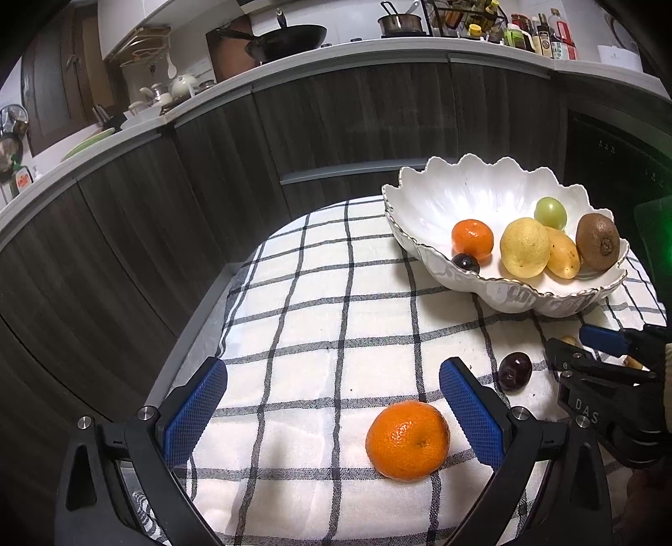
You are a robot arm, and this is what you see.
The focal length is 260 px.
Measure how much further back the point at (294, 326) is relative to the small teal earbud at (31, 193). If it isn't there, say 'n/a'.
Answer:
n/a
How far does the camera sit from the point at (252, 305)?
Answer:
266mm
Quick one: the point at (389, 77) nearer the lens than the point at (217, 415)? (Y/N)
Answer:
N
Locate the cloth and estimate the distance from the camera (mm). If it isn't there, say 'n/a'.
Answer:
(315, 303), 250mm
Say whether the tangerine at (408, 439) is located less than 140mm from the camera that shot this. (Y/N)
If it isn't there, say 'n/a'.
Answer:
Y
